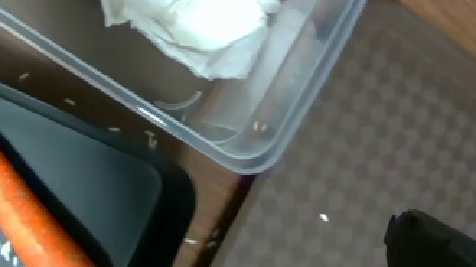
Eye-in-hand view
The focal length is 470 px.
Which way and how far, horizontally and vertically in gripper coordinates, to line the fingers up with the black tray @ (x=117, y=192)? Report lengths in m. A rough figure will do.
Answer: Left by 0.03 meters, then down by 0.12 meters.
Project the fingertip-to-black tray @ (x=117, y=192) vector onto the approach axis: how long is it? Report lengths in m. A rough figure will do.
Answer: 0.16 meters.
